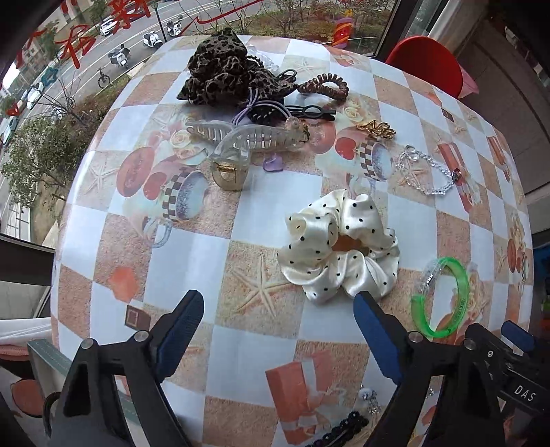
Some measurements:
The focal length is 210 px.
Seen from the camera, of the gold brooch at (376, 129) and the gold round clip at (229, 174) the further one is the gold brooch.
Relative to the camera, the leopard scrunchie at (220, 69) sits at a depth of 153mm.
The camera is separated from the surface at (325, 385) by 138mm.
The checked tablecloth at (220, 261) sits 156mm from the camera.
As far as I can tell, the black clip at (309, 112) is 186mm from the camera.
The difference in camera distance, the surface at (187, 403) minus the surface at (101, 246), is -20mm.
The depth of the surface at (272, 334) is 146mm.
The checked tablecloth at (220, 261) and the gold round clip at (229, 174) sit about 67mm from each other.
